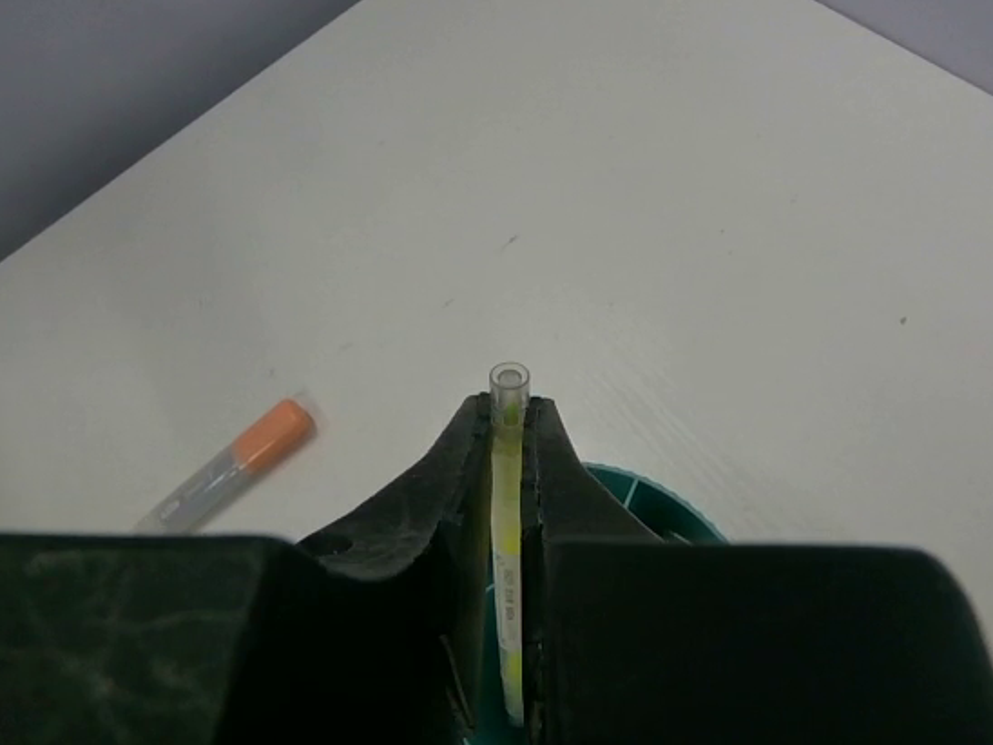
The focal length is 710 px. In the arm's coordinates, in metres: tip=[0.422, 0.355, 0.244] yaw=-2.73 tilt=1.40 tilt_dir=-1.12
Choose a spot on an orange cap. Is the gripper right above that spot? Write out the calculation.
Orange cap: pixel (281, 430)
Spot straight below the gripper: (637, 594)
Gap right in the picture ~ -0.195 m
Gap up in the picture ~ 0.093 m
Picture right, in the arm's axes = (cos(yaw), sin(yaw)) = (cos(-2.73), sin(-2.73)) = (-0.916, -0.400)
Picture up, in the arm's axes = (-sin(yaw), cos(yaw)) = (0.400, -0.916)
Move = gap right * picture right + gap up * picture up = -0.195 * (-0.916, -0.400) + 0.093 * (0.400, -0.916) = (0.216, -0.007) m
Goal = tip + move = (0.422, 0.355) + (0.216, -0.007) = (0.638, 0.348) m
Length of the move = sqrt(0.216**2 + (-0.007)**2) = 0.216 m
Lined up (within 0.02 m)? 0.216 >= 0.02, so no
